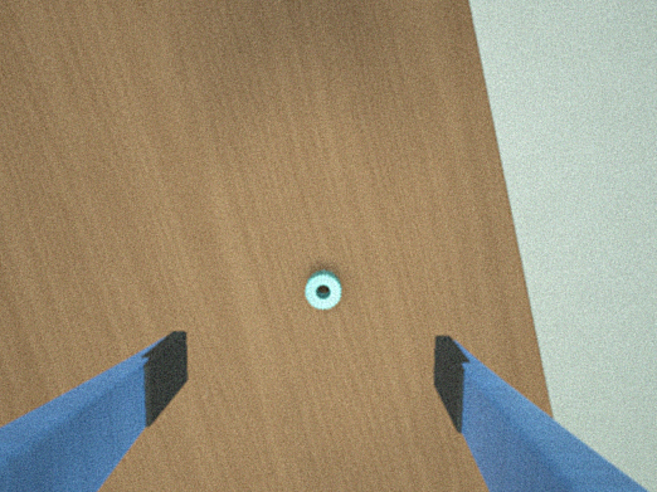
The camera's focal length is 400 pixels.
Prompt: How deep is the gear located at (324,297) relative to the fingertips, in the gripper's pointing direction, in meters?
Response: about 0.168 m

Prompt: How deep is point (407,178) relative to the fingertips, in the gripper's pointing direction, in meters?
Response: about 0.172 m

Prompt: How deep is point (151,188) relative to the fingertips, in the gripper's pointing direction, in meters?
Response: about 0.176 m

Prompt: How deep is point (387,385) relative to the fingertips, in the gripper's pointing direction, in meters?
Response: about 0.183 m

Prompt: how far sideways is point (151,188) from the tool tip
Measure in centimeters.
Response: left by 14.0 cm

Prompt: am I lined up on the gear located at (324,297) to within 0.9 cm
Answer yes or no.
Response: no

